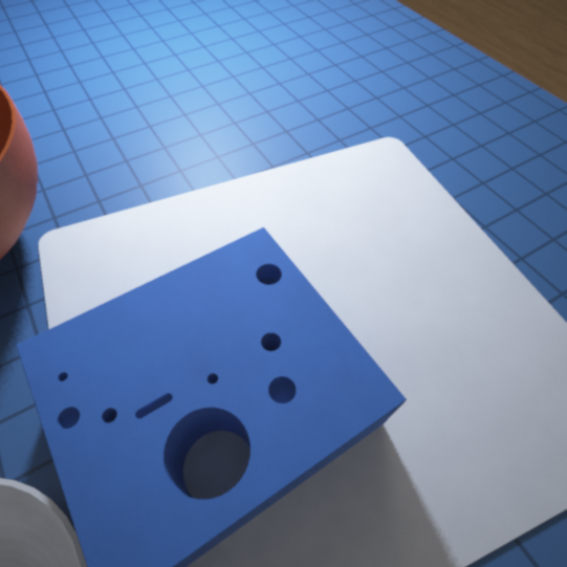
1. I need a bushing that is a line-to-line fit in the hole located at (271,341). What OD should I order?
1.3 cm
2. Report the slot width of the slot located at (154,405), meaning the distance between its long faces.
0.6 cm
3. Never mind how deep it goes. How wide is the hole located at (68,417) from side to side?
1.3 cm
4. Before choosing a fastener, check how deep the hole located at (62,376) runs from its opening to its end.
0.7 cm
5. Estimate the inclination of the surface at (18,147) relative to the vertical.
1 deg
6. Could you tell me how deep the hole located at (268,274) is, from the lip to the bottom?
1.9 cm
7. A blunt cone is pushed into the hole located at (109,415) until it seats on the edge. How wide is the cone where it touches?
0.9 cm
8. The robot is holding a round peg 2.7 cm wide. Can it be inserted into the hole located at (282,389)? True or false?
False
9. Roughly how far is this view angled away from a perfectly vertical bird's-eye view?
34 deg
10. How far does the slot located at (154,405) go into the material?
0.4 cm
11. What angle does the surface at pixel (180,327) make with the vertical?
90 deg
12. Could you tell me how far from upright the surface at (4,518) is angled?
43 deg
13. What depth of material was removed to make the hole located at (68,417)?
0.7 cm
